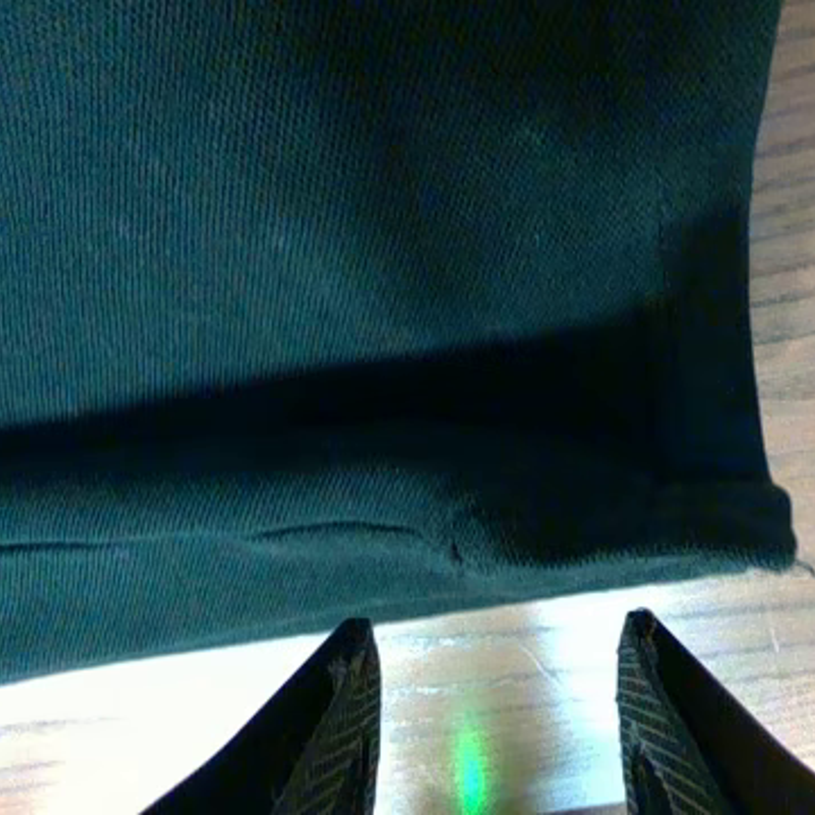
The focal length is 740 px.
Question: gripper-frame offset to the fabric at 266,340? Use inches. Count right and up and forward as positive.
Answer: -1.6, 1.1, 1.9

